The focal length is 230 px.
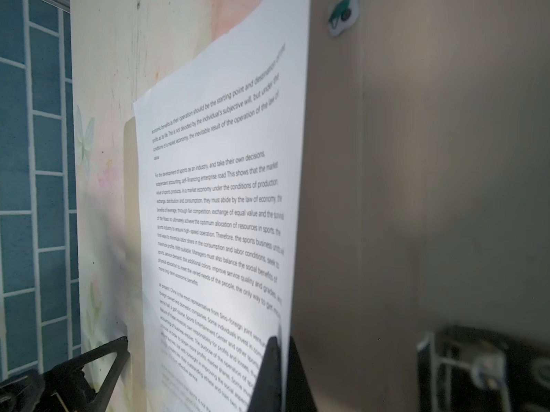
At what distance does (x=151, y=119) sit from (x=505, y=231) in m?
0.220

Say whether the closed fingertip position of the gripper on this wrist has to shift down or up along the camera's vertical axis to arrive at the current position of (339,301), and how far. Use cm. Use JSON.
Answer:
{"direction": "up", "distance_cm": 1.9}

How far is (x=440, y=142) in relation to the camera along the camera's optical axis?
68 mm

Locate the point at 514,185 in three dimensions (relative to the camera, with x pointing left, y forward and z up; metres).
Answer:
(-0.061, 0.058, 0.005)

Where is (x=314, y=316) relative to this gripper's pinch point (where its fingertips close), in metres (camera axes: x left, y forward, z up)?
(-0.016, 0.001, 0.011)

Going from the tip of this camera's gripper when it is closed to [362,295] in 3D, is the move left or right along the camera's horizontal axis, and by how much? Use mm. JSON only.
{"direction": "right", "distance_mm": 32}

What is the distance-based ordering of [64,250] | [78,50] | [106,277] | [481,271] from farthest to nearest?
[64,250] > [78,50] > [106,277] > [481,271]

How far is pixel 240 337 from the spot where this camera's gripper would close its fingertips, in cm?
3.8

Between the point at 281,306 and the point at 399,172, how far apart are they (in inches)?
2.76

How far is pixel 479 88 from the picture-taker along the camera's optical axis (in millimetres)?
63

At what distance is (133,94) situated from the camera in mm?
219

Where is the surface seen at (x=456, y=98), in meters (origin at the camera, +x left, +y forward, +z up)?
(-0.051, 0.066, 0.028)

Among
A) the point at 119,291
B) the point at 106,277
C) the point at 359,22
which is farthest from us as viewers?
the point at 106,277

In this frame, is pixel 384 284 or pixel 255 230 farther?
pixel 255 230

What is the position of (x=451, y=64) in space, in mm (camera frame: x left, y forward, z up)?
(-50, 67, 38)

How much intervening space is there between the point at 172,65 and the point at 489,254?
0.657 feet

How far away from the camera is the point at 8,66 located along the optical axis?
36.8cm

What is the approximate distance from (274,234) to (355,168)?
0.043 metres

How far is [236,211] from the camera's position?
4.74 inches

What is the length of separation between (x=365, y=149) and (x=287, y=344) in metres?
0.073

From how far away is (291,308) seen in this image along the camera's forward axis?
9.9 centimetres

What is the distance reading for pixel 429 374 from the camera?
6.9 cm

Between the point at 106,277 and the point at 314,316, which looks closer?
the point at 314,316

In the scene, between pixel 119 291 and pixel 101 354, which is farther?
pixel 119 291

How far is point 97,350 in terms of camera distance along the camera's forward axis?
8.35 inches

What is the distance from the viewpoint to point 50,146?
406mm

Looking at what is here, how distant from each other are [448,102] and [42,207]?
1.841 ft
